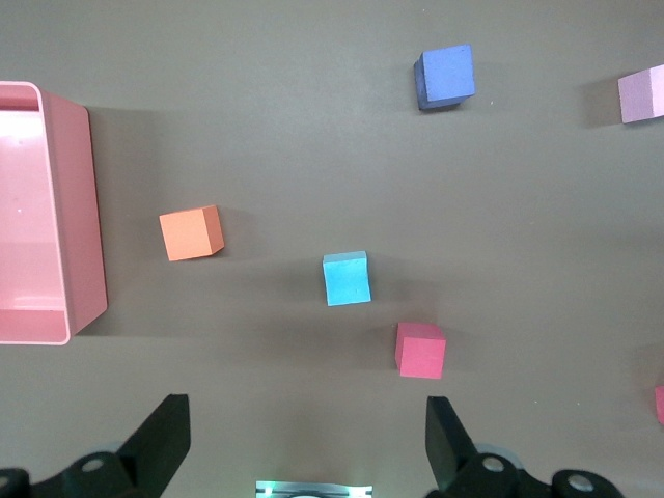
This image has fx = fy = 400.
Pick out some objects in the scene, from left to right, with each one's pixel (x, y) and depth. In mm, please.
pink plastic bin: [52, 276]; 605 mm
orange cube: [195, 232]; 527 mm
blue cube: [346, 275]; 533 mm
pink cube: [420, 348]; 556 mm
blue cube: [443, 77]; 487 mm
pink cube: [641, 93]; 515 mm

